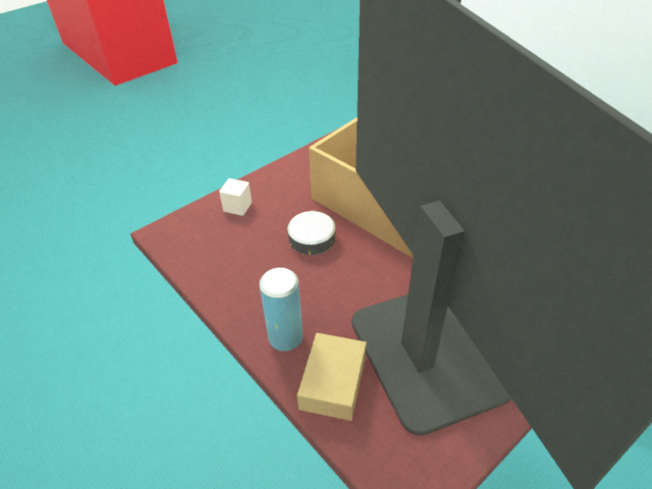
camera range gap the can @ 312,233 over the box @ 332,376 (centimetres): 21
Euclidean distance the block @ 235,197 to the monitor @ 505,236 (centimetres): 60
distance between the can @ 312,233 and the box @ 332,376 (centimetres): 29
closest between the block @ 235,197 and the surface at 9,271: block @ 235,197
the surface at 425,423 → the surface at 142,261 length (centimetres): 179
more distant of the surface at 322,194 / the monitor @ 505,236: surface at 322,194
